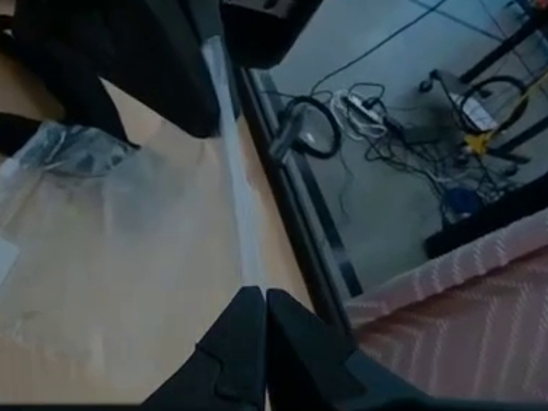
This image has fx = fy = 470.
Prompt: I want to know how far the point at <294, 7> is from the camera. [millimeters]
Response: 222mm

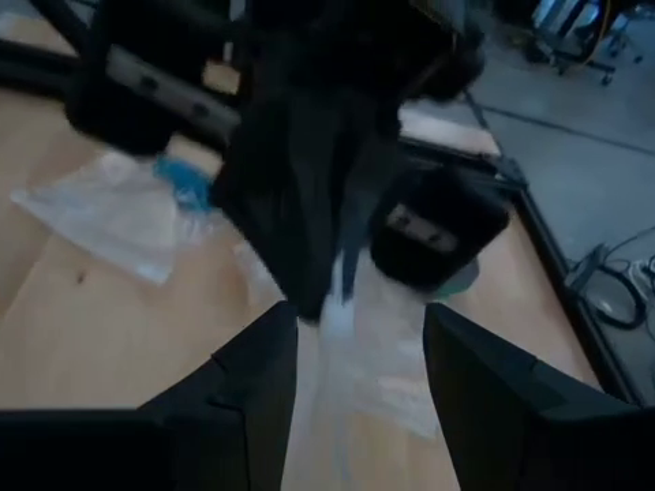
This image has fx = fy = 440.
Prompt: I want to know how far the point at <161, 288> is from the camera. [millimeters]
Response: 362mm

